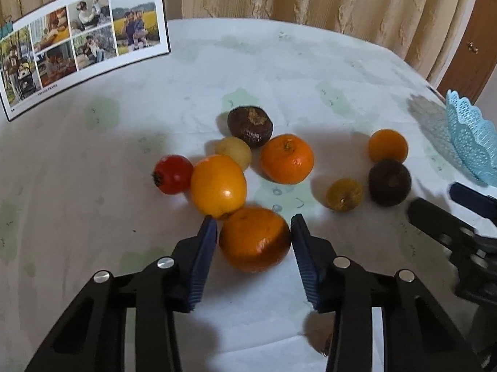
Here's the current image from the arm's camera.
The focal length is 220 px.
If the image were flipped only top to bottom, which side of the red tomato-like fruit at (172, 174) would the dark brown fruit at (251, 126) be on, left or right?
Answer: right
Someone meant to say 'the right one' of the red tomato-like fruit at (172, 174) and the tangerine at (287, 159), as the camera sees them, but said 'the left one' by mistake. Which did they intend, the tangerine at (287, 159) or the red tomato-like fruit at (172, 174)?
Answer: the tangerine
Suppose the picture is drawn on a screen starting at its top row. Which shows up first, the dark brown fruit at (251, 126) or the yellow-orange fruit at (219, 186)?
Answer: the dark brown fruit
